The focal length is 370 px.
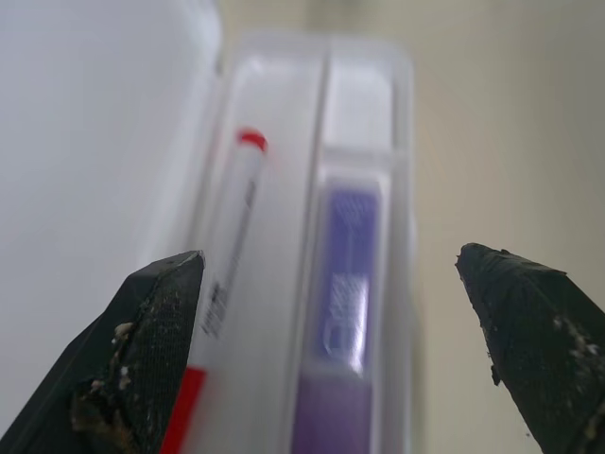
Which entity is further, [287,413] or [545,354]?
[287,413]

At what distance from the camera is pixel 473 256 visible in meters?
0.098

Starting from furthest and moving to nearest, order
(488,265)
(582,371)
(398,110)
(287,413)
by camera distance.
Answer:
(398,110) → (287,413) → (488,265) → (582,371)

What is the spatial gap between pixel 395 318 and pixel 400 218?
0.042 meters

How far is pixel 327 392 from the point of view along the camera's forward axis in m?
0.132

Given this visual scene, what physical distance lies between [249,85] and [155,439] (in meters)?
0.158

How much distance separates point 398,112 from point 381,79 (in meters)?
0.021

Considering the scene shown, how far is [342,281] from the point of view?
0.481 feet

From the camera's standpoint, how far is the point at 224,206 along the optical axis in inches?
6.22

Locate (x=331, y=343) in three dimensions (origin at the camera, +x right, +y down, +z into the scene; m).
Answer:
(0.011, 0.043, 0.138)

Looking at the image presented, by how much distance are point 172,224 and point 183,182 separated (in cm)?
2.0

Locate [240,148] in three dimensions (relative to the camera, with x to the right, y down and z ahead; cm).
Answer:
(-2.8, -3.6, 16.6)

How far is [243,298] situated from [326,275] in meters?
0.034

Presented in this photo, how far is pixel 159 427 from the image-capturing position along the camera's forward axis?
7.1 cm

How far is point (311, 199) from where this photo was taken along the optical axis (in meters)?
0.162

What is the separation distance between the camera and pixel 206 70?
0.183 m

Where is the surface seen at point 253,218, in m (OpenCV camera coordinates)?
(-0.021, -0.004, 0.159)

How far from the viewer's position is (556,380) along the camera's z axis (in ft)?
0.220

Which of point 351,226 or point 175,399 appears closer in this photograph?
point 175,399

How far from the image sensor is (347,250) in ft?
0.498

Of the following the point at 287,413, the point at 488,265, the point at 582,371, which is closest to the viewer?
the point at 582,371

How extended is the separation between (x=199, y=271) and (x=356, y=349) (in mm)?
69

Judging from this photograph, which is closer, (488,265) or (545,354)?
(545,354)
